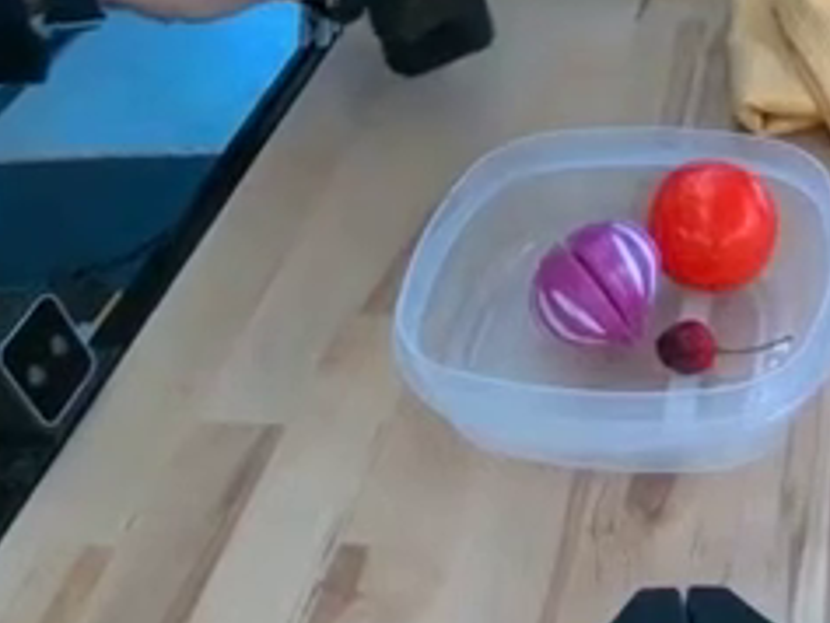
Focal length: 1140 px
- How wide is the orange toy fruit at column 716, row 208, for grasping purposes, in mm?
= 50
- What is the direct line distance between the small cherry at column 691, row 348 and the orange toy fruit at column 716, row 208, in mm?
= 60
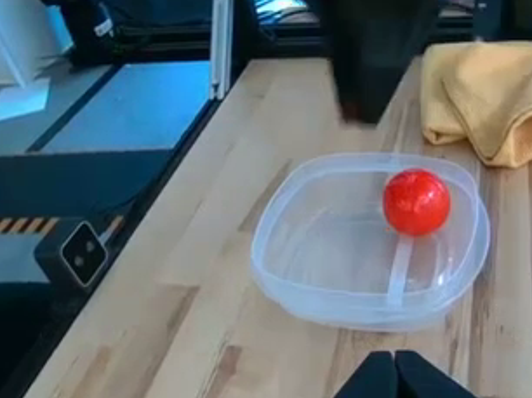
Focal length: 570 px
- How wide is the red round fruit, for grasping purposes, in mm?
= 54
